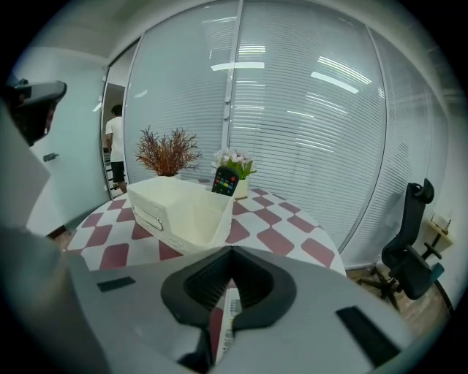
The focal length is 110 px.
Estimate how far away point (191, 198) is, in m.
0.210
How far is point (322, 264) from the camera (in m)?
0.170
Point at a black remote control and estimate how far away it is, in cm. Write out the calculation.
Position in the image: (224, 180)
Edge pixels: (222, 194), (229, 167)
Span in the image = √((229 - 222)² + (194 - 167)²) = 28 px
Actual span ≈ 5.5 cm
Depth = focal length × actual span / span in the image = 110 × 5.5 / 28 = 21.6 cm
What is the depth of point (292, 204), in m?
0.443
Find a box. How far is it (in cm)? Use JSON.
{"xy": [183, 212], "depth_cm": 18.8}
